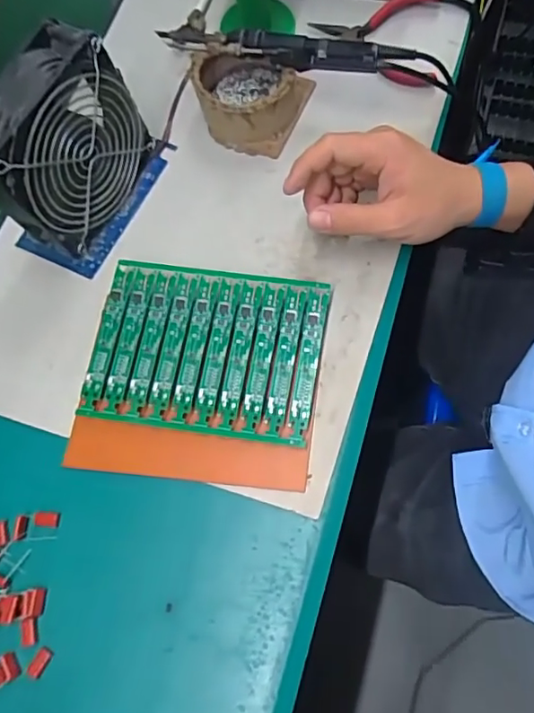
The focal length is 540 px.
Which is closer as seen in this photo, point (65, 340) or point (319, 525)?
point (319, 525)

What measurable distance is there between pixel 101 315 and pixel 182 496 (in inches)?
5.95

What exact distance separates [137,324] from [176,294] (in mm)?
35

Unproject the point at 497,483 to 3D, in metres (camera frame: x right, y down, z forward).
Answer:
(0.224, 0.122, 0.504)

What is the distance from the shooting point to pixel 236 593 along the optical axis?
36.5 centimetres

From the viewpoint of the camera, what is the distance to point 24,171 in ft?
1.188

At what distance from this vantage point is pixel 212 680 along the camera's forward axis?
352 mm

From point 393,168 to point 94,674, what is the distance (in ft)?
1.250

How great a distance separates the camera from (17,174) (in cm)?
36.0

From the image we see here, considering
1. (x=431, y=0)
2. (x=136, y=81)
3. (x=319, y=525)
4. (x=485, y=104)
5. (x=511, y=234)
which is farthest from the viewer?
(x=485, y=104)

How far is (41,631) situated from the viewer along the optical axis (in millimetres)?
375

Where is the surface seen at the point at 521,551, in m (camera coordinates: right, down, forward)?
(0.243, 0.184, 0.496)

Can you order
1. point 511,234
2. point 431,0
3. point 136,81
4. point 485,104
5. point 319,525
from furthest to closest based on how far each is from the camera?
point 485,104 > point 136,81 > point 431,0 > point 511,234 > point 319,525

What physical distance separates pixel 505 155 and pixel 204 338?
1.868 ft

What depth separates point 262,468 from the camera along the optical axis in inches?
14.88

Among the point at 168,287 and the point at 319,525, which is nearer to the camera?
the point at 319,525

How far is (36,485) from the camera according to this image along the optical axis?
0.404m

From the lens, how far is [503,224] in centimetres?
40.1

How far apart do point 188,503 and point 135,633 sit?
0.276 feet

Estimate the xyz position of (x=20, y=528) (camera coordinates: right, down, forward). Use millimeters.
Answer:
(-164, 115, 396)

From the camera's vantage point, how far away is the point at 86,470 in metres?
0.402

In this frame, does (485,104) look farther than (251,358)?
Yes

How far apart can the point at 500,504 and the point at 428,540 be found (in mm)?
77
